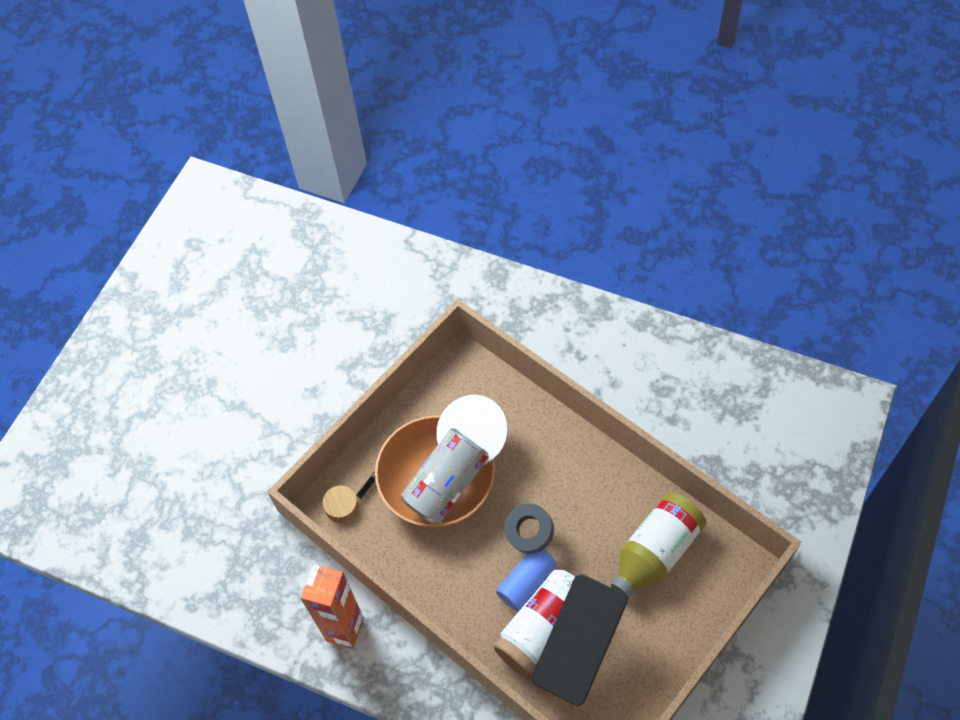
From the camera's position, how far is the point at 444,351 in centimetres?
175.9

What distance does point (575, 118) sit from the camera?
298.9 centimetres

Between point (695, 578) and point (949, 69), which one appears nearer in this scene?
point (695, 578)

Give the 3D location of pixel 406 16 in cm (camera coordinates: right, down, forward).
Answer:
(-20.3, -95.0, 318.8)

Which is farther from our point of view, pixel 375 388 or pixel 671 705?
pixel 375 388

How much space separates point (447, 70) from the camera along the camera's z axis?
10.127ft

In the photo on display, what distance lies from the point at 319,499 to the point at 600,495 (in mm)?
401

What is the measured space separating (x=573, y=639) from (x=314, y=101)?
1.52 m

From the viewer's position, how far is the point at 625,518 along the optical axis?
161.7 cm

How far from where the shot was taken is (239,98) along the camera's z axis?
120.88 inches

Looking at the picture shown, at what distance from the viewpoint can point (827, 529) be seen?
1600 mm

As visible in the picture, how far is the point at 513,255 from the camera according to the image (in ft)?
9.16

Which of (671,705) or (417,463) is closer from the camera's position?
(671,705)

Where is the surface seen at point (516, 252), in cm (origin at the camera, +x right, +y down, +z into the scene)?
(8.9, -26.1, 279.6)

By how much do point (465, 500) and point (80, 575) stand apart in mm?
549

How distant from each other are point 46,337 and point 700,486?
1.78 m

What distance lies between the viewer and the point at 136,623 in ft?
7.85
